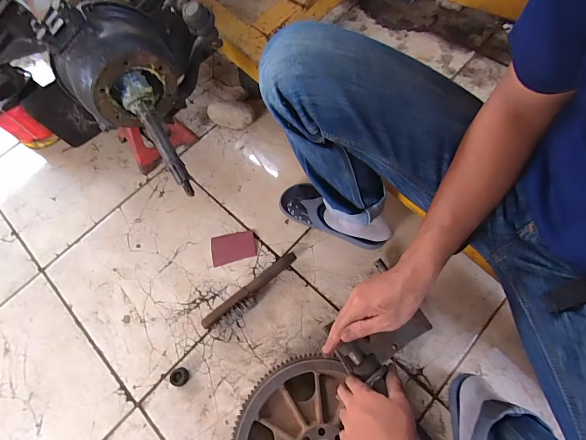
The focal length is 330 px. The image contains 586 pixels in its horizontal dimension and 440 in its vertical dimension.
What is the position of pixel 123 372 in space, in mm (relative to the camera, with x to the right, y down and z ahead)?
(-349, 312, 668)

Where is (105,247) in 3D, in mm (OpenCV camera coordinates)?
(-450, 66, 783)

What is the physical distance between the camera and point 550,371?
0.340 m

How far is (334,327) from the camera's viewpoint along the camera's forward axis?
1.403 feet

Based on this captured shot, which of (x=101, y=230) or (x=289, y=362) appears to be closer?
(x=289, y=362)

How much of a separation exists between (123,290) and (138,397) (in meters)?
0.227

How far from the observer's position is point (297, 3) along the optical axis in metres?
0.810

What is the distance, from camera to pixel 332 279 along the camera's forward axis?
2.321 ft

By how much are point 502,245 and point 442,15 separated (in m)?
0.841

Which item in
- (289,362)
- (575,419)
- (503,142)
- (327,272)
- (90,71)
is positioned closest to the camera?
(575,419)

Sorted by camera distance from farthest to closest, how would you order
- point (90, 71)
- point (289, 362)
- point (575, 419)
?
1. point (289, 362)
2. point (90, 71)
3. point (575, 419)

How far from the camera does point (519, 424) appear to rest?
0.415 m

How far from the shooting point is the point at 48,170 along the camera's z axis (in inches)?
34.56

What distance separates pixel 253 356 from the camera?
2.167ft

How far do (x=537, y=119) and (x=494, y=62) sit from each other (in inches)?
26.87

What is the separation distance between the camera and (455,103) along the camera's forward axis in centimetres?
39.4

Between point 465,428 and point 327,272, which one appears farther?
point 327,272

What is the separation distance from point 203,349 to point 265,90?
53.0 cm

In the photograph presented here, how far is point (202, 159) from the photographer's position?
86.6cm

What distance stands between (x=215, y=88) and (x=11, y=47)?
460mm

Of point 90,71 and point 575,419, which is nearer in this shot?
point 575,419

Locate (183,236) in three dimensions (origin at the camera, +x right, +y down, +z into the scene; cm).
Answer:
(-26.3, 3.9, 78.0)

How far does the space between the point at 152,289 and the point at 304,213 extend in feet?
1.251
